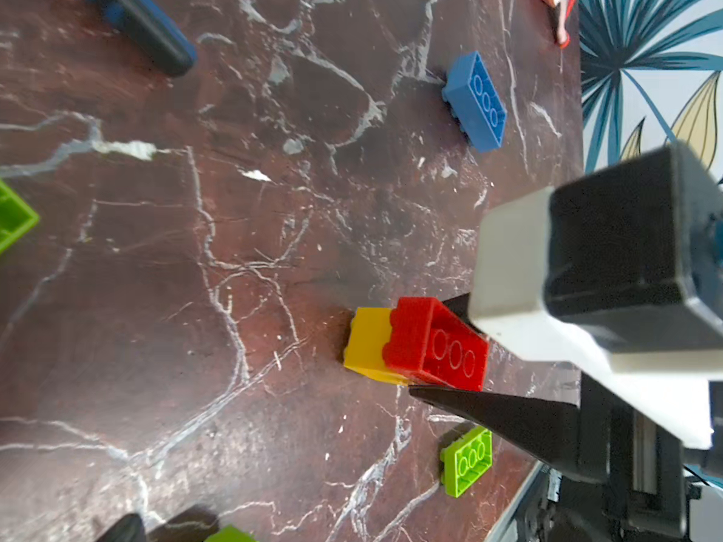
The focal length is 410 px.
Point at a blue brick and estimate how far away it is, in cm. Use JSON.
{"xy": [476, 105], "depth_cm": 30.1}
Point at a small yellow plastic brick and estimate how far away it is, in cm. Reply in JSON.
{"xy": [370, 332], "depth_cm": 21.5}
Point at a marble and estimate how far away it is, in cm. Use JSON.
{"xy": [265, 193], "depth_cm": 18.6}
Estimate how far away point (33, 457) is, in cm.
12.3
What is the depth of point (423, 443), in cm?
28.8
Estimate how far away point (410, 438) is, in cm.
27.7
